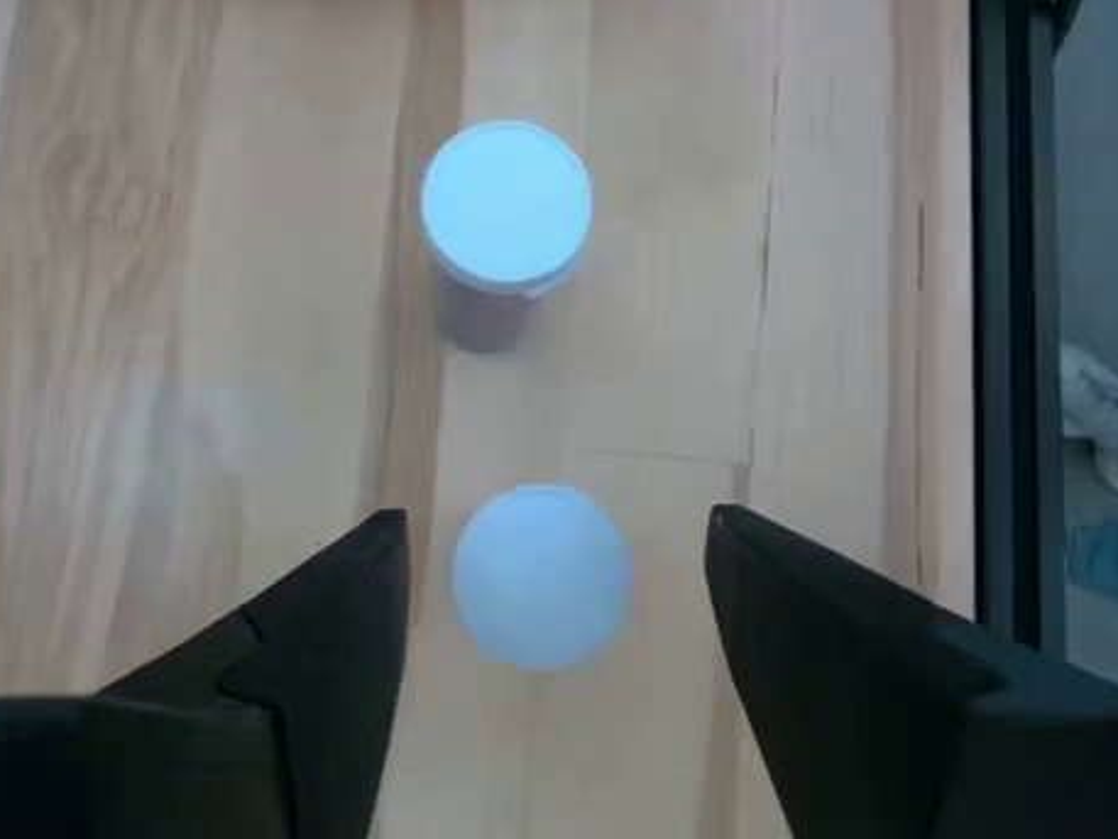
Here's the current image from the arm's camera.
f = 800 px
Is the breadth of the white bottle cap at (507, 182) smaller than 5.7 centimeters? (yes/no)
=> Yes.
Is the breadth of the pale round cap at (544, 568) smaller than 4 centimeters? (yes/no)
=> Yes.
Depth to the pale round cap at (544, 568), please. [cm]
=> 11.1 centimeters or so.
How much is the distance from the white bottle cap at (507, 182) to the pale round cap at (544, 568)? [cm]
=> It comes to 5.8 centimeters.
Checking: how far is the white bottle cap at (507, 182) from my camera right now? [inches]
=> It's about 4.7 inches away.
